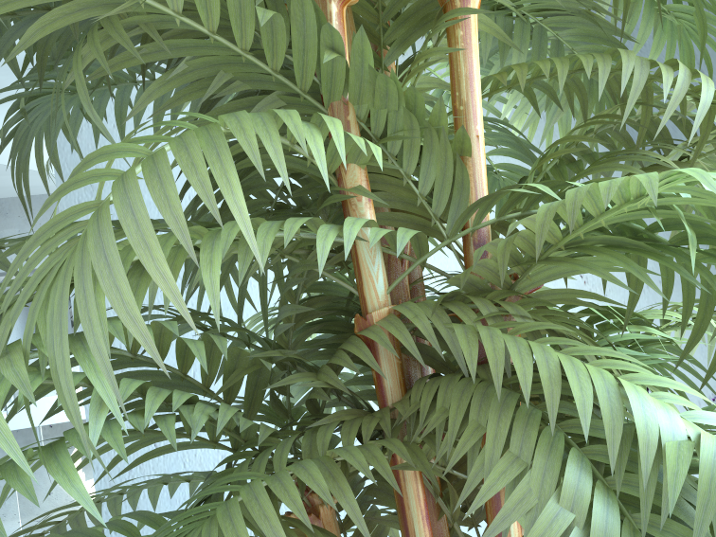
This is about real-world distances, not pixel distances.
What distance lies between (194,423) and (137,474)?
1.17 m

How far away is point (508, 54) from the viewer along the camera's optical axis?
34.7 inches

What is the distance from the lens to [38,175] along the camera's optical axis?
1.68 m

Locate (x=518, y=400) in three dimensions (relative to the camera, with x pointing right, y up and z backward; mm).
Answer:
(109, -90, -568)

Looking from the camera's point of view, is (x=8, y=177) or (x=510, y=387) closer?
(x=510, y=387)

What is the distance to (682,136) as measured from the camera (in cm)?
182

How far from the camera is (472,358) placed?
0.52 metres

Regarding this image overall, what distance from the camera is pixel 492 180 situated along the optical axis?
968mm

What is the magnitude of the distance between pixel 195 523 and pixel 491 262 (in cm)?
27

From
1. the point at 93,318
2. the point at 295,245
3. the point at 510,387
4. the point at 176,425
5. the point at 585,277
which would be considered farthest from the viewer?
the point at 585,277

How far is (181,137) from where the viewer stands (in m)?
0.49

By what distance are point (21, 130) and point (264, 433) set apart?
0.48 meters

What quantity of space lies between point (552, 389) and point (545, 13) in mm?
474

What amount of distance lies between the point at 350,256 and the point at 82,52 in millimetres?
252

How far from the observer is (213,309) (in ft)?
1.70

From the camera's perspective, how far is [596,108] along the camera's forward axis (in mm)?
922

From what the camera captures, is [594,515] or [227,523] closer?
[594,515]

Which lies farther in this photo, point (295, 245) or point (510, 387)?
point (295, 245)

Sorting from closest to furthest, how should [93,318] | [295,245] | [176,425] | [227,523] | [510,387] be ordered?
[93,318], [227,523], [510,387], [295,245], [176,425]

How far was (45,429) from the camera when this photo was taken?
1624mm

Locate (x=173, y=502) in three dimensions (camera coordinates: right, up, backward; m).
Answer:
(-0.36, -0.46, -1.64)

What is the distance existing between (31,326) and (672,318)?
58 cm

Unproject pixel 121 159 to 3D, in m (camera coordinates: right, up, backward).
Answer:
(-0.48, 0.22, -1.71)
